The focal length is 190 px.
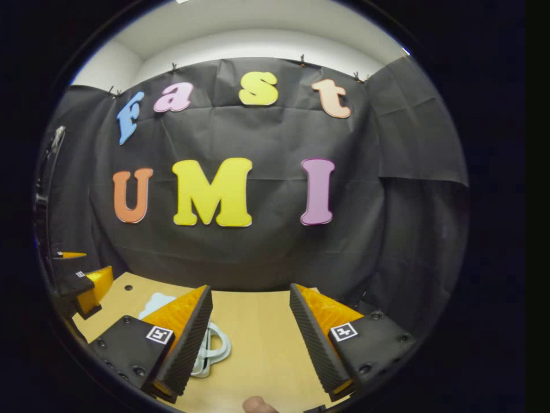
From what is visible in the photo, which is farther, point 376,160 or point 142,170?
point 376,160

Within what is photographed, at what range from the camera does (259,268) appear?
31.73 inches

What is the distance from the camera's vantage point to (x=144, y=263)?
2.488 feet

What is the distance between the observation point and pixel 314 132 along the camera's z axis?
80.3 centimetres

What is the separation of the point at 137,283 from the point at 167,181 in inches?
25.69

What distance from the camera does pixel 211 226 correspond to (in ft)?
2.50

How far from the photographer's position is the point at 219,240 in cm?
76.9

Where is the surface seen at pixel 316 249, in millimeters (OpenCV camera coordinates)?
(198, 219, 843)

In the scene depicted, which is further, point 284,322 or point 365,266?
point 365,266

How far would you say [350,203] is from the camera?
2.851 feet

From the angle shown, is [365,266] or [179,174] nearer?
[179,174]

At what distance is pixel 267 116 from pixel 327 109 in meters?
0.32

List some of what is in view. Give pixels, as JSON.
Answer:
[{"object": "suitcase", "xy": [201, 371]}]

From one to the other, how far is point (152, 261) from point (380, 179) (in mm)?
1302

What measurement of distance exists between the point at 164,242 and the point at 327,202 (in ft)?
2.56

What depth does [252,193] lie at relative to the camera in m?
0.77

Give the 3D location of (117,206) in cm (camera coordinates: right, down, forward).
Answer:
(-79.6, -2.3, 71.1)

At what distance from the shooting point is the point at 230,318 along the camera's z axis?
2.051ft
